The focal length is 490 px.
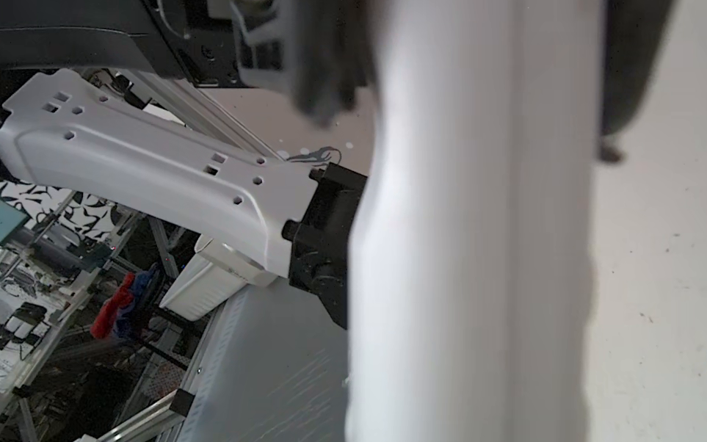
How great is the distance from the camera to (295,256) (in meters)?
0.333

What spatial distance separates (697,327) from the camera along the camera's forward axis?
0.243 m

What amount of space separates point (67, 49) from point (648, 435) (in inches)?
13.51

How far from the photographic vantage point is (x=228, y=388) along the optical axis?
0.672m

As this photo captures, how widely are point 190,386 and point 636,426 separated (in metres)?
0.673

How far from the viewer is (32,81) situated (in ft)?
1.164

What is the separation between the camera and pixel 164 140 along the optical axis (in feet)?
1.134

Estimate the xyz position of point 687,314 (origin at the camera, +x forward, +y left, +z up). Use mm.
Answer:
(251, -188, -50)

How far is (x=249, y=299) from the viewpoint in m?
0.805

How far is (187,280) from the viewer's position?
91.2cm

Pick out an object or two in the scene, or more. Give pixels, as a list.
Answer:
- remote control (464, 321)

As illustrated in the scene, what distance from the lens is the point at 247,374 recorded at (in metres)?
0.654

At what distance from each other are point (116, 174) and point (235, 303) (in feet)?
1.737

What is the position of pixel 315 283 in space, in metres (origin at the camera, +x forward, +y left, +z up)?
(0.342, 0.022, -0.040)

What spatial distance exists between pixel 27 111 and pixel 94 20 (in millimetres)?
128
